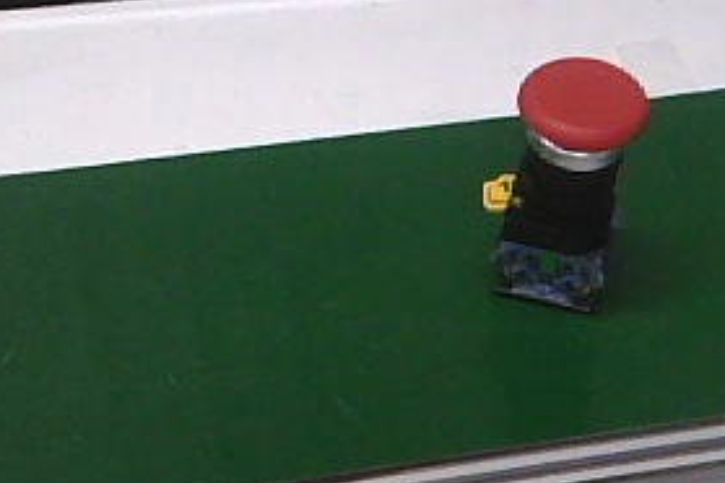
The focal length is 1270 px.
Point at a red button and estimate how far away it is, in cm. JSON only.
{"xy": [583, 102], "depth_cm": 36.3}
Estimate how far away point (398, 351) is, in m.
0.397
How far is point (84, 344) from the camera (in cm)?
39.9
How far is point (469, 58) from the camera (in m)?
0.608
